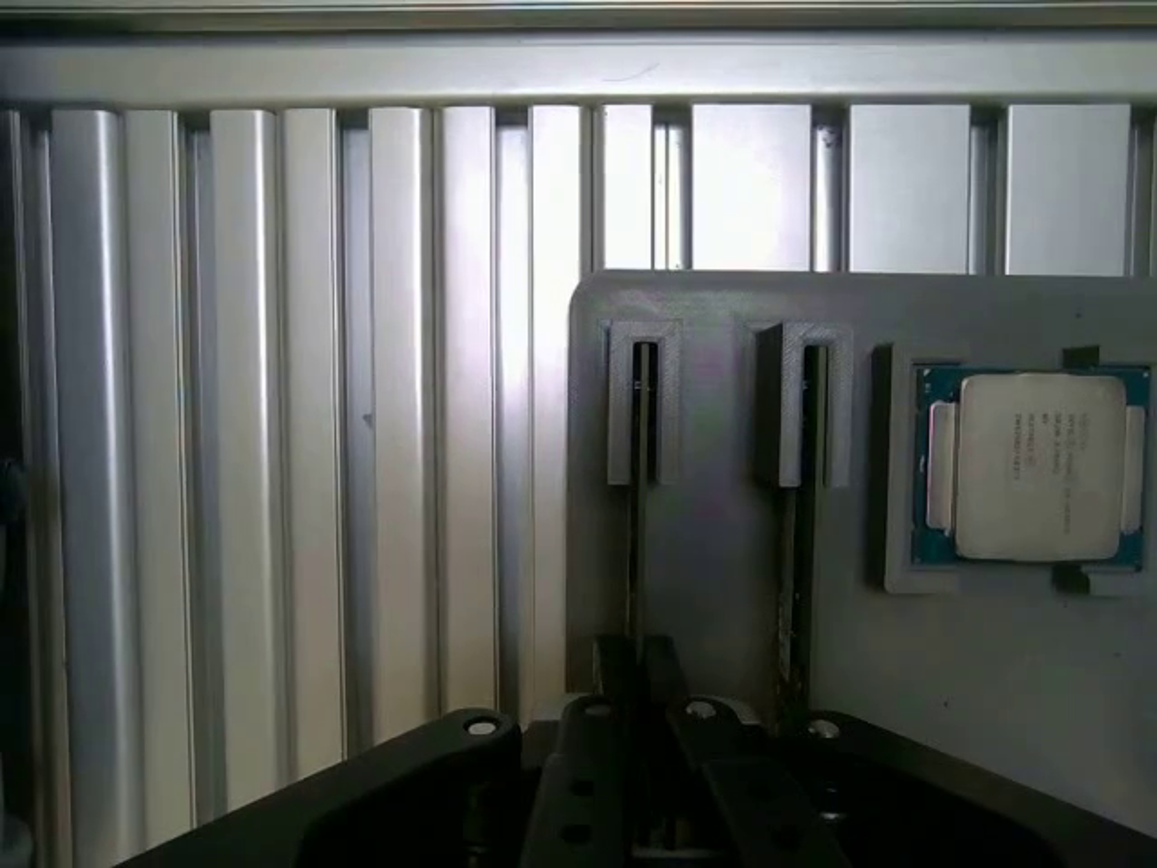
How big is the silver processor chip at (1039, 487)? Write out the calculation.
True size: about 4.4 cm
Opposite edges: (1037, 561), (1043, 373)
Size in pixels = sqrt((1043 - 1037)^2 + (561 - 373)^2) = 188 px
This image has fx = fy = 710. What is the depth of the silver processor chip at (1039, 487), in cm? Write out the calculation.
Distance = focal length * true size / size in pixels = 710 * 4.4 / 188 = 16.6 cm
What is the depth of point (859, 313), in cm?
17.4
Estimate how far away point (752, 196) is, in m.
0.179
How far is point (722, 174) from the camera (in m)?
0.179
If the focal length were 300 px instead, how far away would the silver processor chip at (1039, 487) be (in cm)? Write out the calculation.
Distance = focal length * true size / size in pixels = 300 * 4.4 / 188 = 7.0 cm
